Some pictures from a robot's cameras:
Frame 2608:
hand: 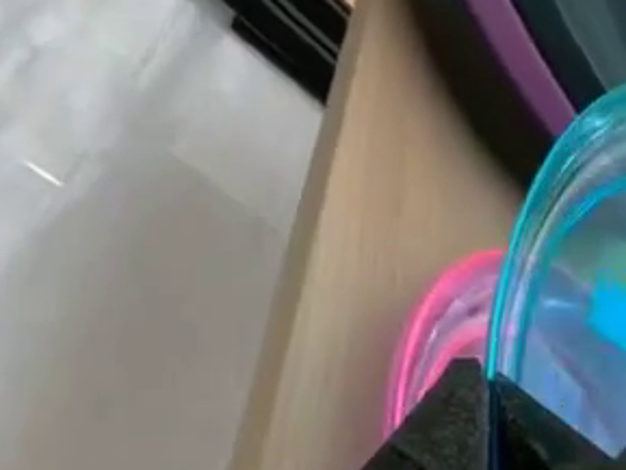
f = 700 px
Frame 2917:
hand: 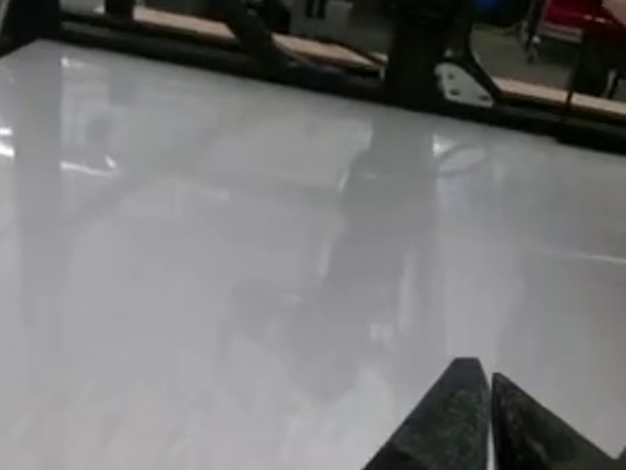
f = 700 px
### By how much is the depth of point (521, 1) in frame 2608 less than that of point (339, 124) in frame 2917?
0.414 metres

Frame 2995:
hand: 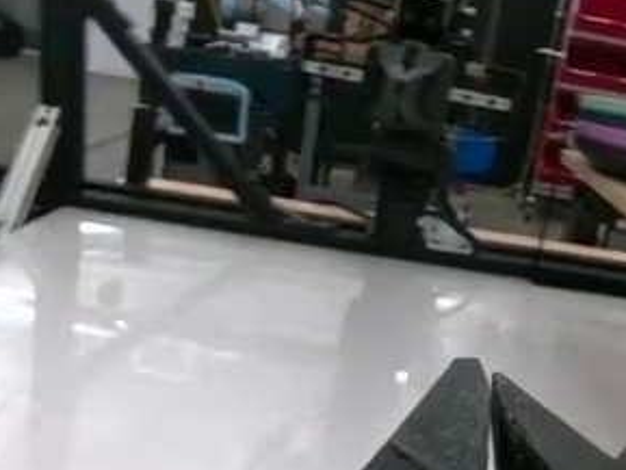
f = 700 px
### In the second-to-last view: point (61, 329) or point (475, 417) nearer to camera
point (475, 417)

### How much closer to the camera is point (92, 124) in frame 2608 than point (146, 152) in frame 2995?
0.518 metres

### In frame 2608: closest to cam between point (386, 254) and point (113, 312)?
point (386, 254)

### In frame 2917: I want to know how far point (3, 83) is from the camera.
0.586 metres

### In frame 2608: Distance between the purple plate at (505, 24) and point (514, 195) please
0.061 metres

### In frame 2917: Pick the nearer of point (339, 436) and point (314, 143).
point (339, 436)

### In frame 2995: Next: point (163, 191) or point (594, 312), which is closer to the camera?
point (594, 312)

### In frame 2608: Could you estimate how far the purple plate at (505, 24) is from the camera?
0.204 metres

